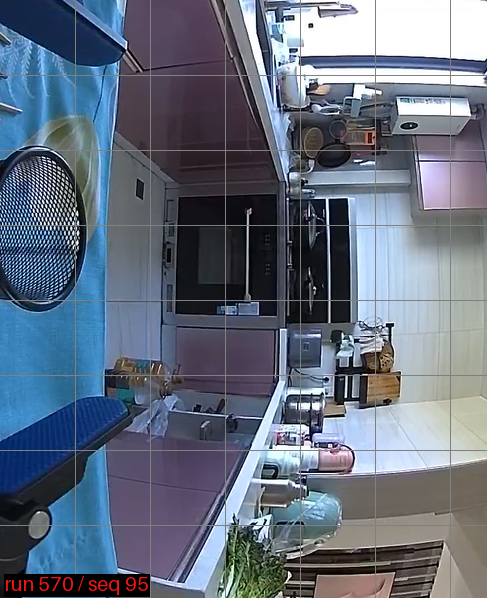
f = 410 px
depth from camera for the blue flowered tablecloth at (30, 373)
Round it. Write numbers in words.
thirty-one centimetres
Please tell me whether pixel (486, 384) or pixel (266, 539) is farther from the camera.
pixel (486, 384)
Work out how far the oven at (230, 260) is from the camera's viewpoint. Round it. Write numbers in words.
two hundred forty-nine centimetres
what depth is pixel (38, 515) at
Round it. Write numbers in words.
seven centimetres
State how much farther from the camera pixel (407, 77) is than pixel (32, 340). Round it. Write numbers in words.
one hundred seventy-eight centimetres
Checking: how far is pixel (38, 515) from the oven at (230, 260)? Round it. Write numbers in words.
two hundred forty-four centimetres
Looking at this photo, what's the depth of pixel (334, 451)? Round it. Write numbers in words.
one hundred seventy-eight centimetres
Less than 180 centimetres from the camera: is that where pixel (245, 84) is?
yes
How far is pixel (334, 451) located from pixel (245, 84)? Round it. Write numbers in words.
one hundred fifty-nine centimetres
